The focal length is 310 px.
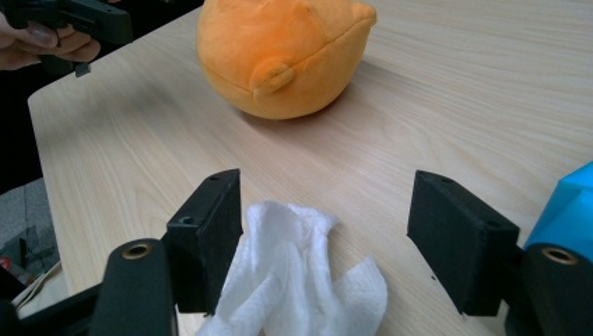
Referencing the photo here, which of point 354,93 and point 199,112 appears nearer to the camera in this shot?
point 354,93

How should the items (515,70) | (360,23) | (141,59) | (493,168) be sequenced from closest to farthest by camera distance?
1. (493,168)
2. (360,23)
3. (515,70)
4. (141,59)

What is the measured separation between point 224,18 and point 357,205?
0.154 meters

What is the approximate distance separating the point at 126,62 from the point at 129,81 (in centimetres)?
7.4

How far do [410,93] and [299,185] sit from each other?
12.6 cm

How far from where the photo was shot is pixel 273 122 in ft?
0.893

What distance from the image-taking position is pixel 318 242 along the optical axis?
0.163m

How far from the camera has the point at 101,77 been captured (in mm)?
442

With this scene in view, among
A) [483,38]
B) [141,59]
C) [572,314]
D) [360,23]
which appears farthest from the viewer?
[141,59]

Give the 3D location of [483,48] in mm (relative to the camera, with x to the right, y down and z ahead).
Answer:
(169, -108, 273)

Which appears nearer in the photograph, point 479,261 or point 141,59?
point 479,261

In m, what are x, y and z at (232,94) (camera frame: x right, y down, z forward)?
(-0.047, -0.055, 0.228)

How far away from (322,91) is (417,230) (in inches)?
5.85

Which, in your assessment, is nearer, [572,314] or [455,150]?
[572,314]

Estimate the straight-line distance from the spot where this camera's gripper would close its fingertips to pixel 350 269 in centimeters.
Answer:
6.8

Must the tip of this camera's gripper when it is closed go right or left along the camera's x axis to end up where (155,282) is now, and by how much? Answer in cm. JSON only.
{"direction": "left", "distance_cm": 3.4}

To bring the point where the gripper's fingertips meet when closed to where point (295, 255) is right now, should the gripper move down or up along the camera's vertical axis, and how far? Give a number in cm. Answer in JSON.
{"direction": "down", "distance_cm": 4.0}

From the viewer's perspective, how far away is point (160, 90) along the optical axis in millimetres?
369

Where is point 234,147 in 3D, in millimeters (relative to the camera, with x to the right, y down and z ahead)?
(-53, -17, 261)

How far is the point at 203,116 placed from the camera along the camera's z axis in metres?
0.305

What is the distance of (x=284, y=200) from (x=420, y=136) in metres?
0.109

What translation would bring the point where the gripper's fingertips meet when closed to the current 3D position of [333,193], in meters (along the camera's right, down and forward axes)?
(0.016, 0.011, 0.092)

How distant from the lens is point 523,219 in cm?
16.3

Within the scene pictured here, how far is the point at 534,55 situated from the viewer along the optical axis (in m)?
0.250

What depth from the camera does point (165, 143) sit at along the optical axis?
11.39 inches

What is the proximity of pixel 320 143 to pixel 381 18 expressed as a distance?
0.695ft

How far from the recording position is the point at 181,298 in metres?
0.072
